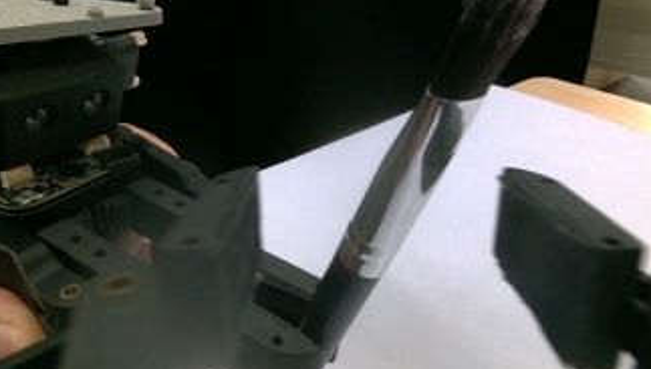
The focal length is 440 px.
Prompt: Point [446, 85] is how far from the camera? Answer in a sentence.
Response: Its depth is about 7.2 centimeters.

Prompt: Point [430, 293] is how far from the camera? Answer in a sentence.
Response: Its depth is about 28.4 centimeters.

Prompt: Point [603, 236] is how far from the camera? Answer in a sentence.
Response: Its depth is about 6.7 centimeters.

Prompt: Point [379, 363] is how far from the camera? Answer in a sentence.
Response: Its depth is about 25.0 centimeters.

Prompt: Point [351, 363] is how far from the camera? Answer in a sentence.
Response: Its depth is about 25.4 centimeters.

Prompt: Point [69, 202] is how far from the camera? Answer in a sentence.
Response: Its depth is about 14.1 centimeters.

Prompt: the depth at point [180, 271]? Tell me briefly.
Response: About 7.1 centimeters from the camera.

